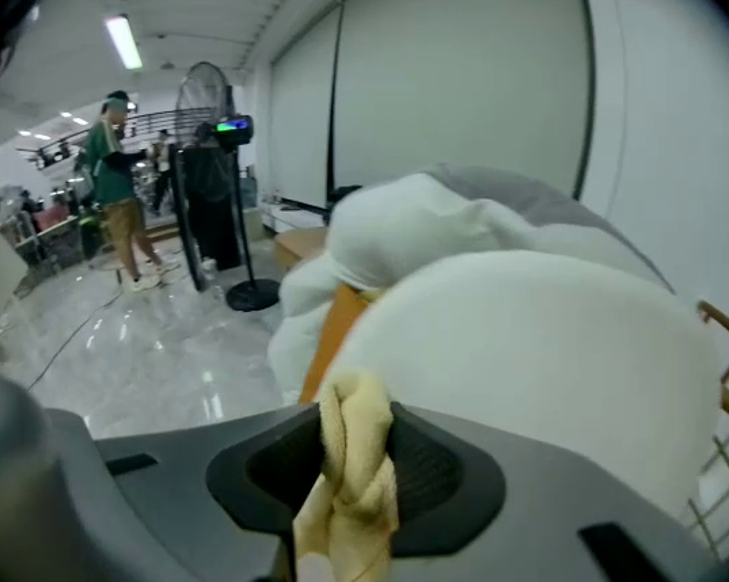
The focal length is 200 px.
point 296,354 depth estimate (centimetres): 49.9
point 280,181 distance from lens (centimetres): 260.1
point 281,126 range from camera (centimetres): 220.5
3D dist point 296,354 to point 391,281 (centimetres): 32.5
